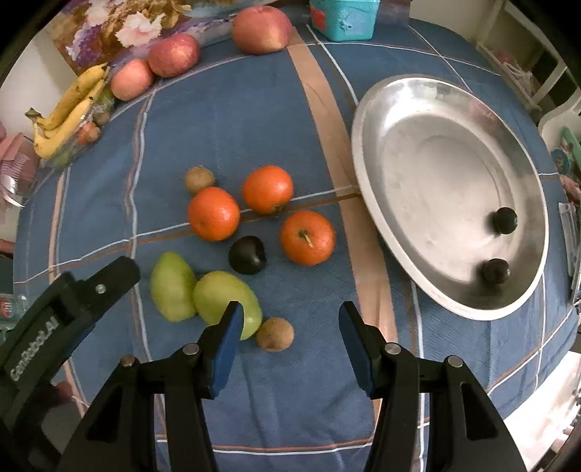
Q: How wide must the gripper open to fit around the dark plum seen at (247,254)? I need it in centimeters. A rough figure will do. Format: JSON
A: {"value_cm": 3}
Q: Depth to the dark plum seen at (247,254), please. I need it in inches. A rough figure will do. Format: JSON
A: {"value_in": 6}
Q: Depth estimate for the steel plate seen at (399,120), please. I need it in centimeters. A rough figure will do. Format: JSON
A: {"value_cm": 17}
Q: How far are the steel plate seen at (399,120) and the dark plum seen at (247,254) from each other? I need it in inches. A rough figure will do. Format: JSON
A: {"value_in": 7}
